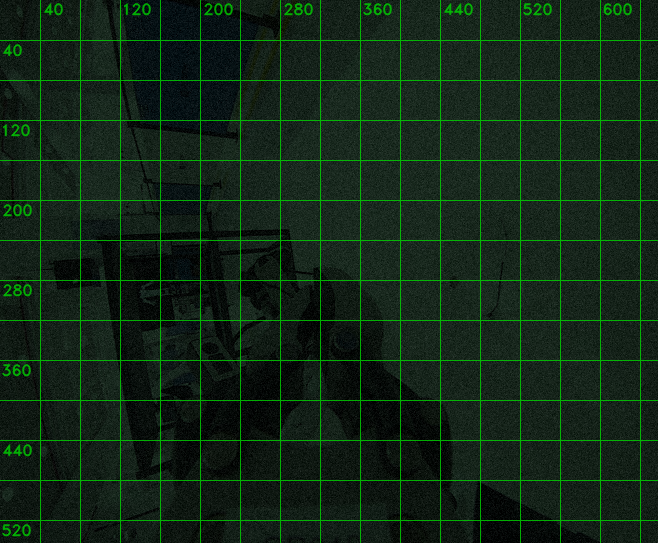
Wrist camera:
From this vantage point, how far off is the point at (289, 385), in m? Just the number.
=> 0.08
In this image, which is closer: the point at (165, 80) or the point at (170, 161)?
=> point at (165, 80)
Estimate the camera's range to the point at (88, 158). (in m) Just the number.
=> 3.55
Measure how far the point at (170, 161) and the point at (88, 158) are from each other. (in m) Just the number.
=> 2.07
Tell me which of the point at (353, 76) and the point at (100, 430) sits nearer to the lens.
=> point at (353, 76)
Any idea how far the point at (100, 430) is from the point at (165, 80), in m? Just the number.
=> 4.98
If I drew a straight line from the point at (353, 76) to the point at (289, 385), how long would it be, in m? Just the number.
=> 0.47
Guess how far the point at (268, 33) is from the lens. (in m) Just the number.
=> 1.73
